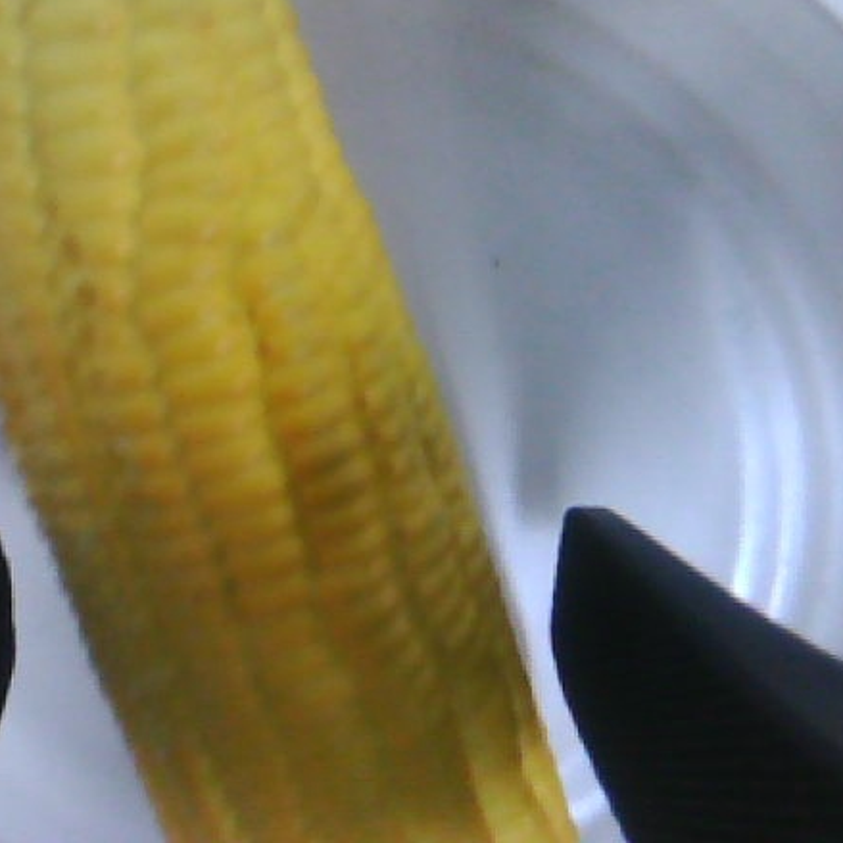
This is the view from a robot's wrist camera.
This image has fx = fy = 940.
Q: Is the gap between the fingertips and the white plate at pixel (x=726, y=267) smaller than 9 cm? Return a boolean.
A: True
